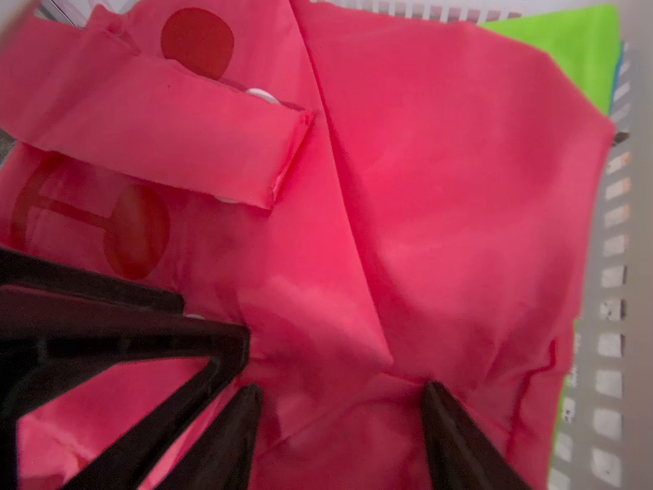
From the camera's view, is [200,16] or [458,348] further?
[200,16]

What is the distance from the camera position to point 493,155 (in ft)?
0.312

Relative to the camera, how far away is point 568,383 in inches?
3.12

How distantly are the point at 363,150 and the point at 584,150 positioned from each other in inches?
2.94

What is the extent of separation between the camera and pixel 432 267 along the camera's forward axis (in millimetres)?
88

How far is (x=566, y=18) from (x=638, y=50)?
1.08 inches

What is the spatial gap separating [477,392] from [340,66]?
0.411 feet

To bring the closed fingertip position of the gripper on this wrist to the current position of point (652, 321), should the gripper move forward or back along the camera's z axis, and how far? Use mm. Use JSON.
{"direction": "back", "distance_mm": 25}

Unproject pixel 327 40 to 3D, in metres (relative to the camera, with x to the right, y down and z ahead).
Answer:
(0.001, -0.084, 0.122)

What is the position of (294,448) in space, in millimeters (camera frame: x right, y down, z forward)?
(-10, 59, 85)

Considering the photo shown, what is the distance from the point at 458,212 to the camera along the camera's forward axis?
90 mm

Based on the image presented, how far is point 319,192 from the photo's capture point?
3.91 inches

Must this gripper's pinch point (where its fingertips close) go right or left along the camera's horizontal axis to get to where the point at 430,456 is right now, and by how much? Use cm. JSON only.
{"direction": "right", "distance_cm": 2.7}

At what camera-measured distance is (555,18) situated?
107 millimetres

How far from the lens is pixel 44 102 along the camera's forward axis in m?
0.123

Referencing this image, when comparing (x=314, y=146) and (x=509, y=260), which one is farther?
(x=314, y=146)

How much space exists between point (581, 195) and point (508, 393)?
0.062 m

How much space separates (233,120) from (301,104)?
29 millimetres

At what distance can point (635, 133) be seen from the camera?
0.089 m

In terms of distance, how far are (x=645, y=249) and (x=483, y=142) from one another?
0.056 metres

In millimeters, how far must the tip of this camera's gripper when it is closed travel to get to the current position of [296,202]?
67

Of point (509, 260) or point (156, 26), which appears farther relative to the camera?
point (156, 26)

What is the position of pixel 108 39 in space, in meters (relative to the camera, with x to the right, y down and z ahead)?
(-0.101, -0.089, 0.130)

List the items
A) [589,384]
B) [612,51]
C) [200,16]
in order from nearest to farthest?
[589,384], [612,51], [200,16]

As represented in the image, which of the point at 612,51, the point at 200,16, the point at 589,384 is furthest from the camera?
the point at 200,16

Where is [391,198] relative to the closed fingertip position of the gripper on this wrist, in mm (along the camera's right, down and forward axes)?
(19, -66, 1)

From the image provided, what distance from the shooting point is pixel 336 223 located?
9.5 cm
